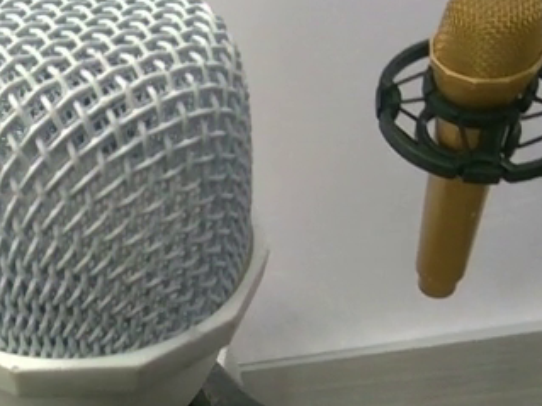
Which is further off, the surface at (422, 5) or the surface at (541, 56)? the surface at (422, 5)
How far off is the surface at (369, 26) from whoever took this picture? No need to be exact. 62 cm
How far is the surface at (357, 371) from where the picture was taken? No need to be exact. 69 cm
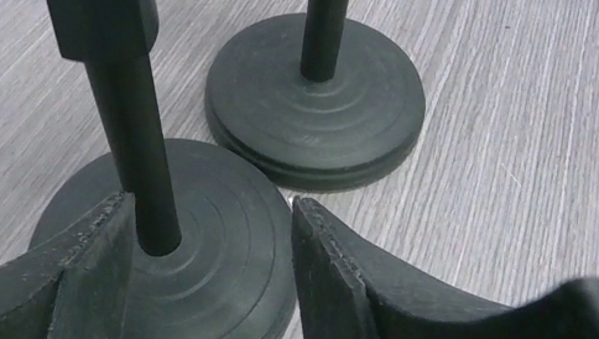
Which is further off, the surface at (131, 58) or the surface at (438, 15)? the surface at (438, 15)
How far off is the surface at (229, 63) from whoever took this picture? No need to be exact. 27 cm
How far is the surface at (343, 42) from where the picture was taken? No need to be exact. 28 cm
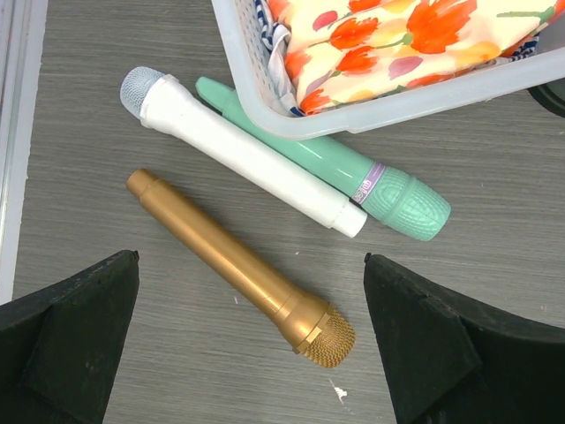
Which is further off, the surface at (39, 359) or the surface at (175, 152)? the surface at (175, 152)
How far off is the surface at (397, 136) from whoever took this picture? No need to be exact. 34 cm
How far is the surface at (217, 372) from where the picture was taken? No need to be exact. 34 cm
